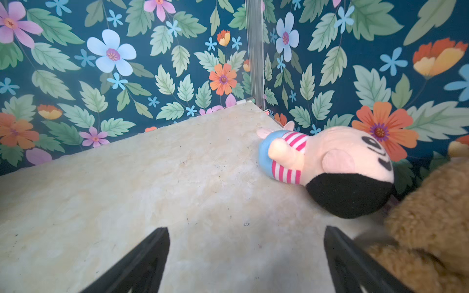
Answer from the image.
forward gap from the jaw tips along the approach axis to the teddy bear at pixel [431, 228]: 2.8 cm
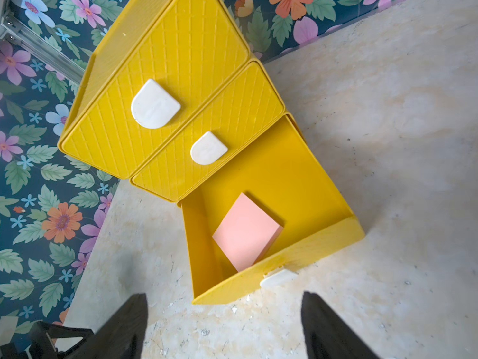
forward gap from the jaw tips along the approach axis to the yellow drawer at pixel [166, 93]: 13.2 cm
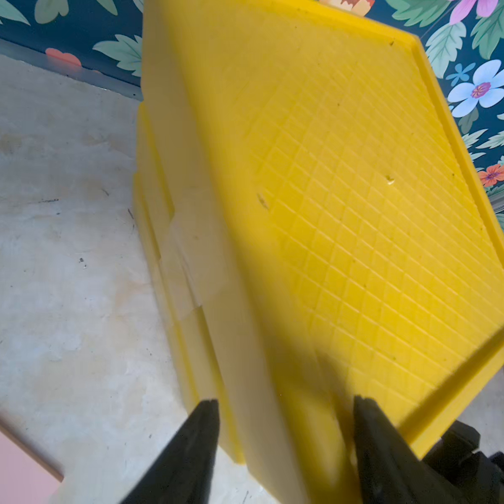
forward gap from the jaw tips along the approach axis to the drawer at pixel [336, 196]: 5.9 cm
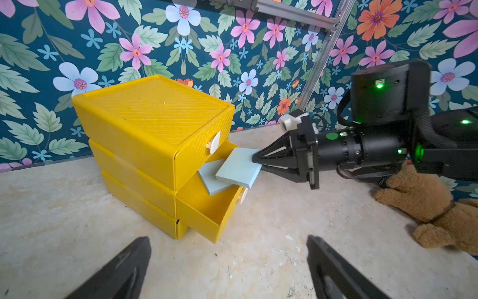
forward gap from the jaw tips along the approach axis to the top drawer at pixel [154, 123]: 17.9 cm
